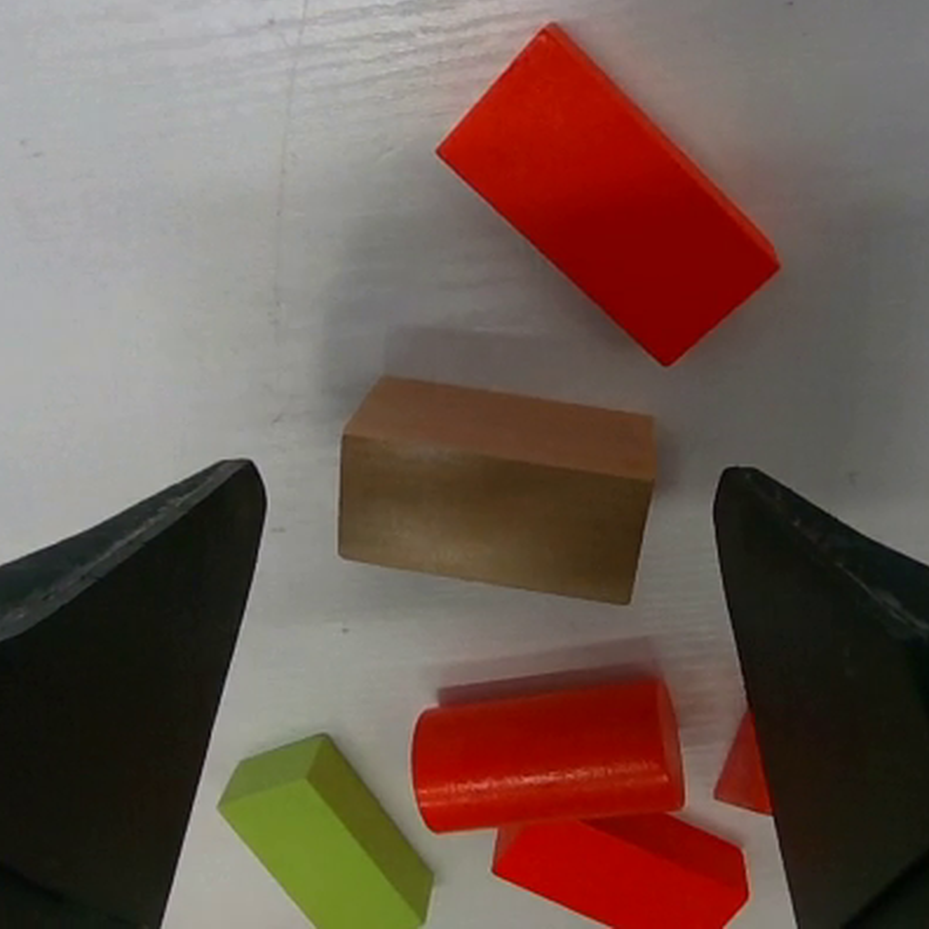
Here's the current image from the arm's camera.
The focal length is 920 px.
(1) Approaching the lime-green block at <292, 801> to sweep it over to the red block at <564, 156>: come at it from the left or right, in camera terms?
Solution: left
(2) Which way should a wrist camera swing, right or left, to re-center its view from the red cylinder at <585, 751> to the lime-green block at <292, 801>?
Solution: left
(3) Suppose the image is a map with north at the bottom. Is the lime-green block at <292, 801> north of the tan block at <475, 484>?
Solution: yes
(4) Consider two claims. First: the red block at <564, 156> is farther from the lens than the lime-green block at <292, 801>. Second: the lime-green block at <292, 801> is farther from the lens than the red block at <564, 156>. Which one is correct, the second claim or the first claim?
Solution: the second claim
